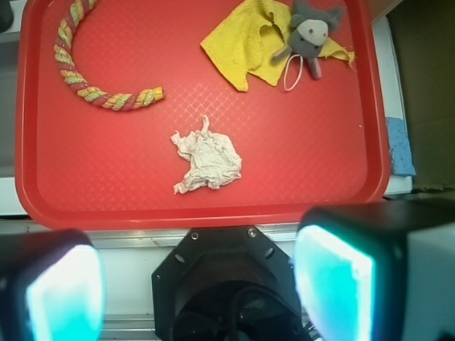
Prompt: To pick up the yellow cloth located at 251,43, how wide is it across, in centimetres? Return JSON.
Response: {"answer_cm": 10.5}

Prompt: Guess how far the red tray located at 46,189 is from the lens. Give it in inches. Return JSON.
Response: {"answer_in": 11.5}

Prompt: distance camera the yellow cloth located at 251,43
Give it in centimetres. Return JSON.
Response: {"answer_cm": 29.1}

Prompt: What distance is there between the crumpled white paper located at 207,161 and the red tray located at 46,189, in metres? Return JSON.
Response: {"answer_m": 0.184}

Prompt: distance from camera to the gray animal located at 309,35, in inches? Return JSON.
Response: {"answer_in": 10.7}

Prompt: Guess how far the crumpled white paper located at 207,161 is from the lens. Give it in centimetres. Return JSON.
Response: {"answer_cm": 27.6}

